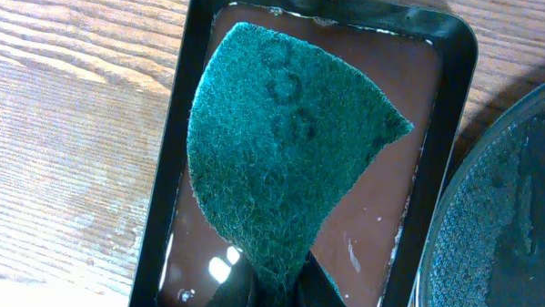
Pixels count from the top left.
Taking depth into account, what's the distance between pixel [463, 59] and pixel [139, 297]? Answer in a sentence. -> Between pixel [463, 59] and pixel [139, 297], the distance is 278 millimetres.
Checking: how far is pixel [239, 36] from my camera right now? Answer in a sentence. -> Measured from the camera, pixel [239, 36] is 84 millimetres away.
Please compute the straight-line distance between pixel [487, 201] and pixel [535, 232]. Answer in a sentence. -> Measured in 3D, the distance from pixel [487, 201] to pixel [535, 232] is 43 millimetres.
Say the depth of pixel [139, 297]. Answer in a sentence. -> Pixel [139, 297] has a depth from the camera of 217 millimetres.
